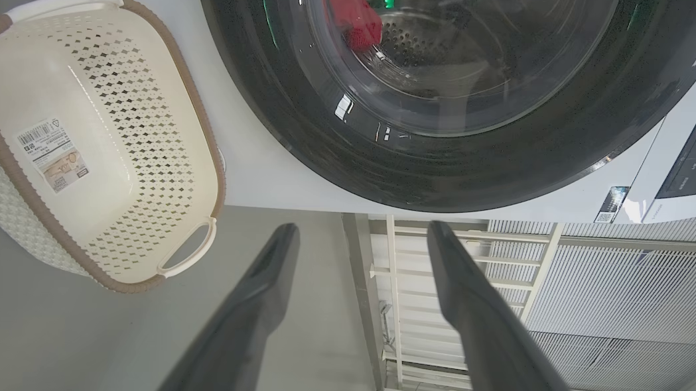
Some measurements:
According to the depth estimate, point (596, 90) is 0.32 m from the camera.
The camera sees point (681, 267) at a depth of 1.59 m.
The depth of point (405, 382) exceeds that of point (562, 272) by 1.27 m.
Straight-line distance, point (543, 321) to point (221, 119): 2.44 m.
